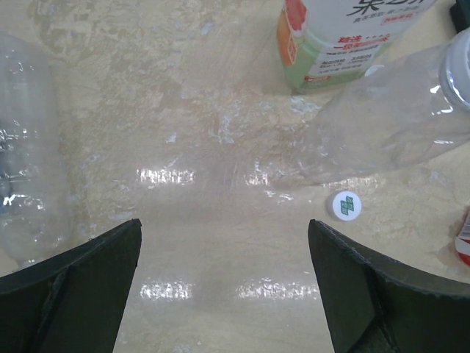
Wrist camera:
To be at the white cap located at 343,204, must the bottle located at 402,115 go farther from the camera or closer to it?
farther
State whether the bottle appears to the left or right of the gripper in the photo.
right
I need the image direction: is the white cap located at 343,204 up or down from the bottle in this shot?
down
